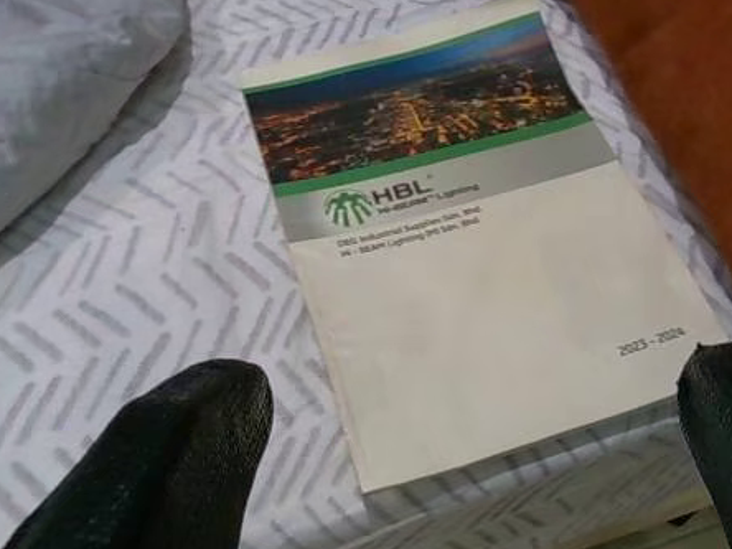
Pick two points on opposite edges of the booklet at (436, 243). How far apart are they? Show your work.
Real span ≈ 19.8 cm
Edges: (302, 285), (631, 184)
Apparent span = √((631 - 302)² + (285 - 184)²) = 344 px
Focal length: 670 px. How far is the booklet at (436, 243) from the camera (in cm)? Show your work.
Depth = focal length · real span / apparent span = 670 · 19.8 / 344 = 38.6 cm
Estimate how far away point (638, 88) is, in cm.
40.2
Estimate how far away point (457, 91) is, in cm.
42.3
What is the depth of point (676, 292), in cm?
36.0
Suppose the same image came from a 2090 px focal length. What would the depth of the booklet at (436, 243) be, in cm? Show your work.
Depth = focal length · real span / apparent span = 2090 · 19.8 / 344 = 120.3 cm
